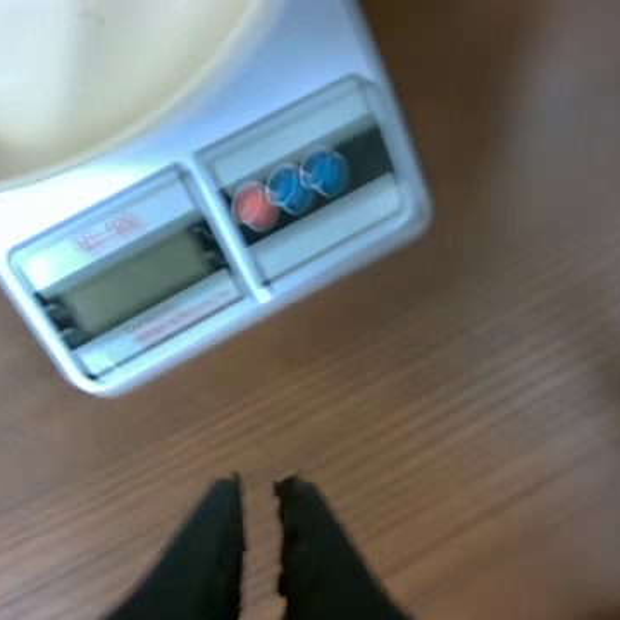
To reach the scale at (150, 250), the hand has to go left.
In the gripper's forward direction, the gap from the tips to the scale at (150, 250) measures 12 cm.
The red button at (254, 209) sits 13 cm from the gripper's fingertips.
